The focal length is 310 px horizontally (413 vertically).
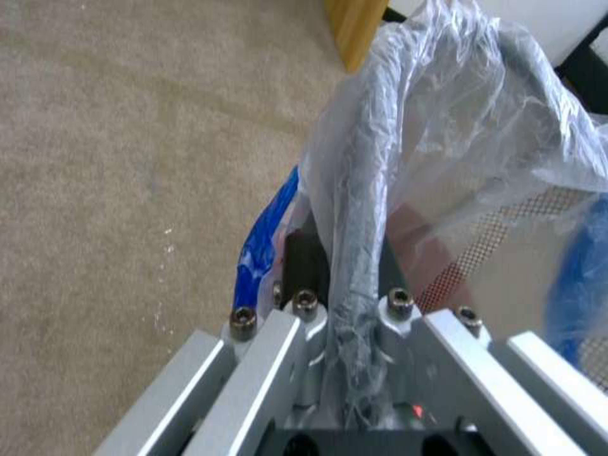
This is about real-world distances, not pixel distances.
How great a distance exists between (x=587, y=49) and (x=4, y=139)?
2567 mm

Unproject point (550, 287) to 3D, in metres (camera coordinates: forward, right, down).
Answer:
(0.190, 0.152, 0.028)

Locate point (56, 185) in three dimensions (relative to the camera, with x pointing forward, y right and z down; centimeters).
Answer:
(47.9, -38.8, -4.9)

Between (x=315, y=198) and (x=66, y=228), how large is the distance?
49.0cm

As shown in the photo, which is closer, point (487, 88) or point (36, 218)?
point (487, 88)

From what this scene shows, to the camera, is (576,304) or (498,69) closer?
(498,69)

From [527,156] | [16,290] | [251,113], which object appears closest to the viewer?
[527,156]

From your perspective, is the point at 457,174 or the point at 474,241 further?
the point at 474,241

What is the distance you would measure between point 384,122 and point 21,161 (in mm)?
595

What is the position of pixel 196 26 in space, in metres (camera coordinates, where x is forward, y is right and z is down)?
(0.817, -0.289, -0.401)

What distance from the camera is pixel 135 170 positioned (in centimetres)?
54.9

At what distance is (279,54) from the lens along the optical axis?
93.1 centimetres

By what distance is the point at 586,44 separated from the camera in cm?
178.7

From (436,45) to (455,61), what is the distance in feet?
0.042

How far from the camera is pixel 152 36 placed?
725 millimetres

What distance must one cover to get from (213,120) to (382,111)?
64.3cm

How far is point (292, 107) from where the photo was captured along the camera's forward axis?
839mm

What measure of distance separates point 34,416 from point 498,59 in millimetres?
504

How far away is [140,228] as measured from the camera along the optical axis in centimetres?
50.6

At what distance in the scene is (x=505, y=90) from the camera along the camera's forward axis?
0.146 meters

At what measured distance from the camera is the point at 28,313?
392mm

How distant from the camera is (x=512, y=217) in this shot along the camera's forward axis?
186 millimetres

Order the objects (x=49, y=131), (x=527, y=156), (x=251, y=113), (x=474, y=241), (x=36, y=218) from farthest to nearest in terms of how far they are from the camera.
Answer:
(x=251, y=113), (x=49, y=131), (x=36, y=218), (x=474, y=241), (x=527, y=156)
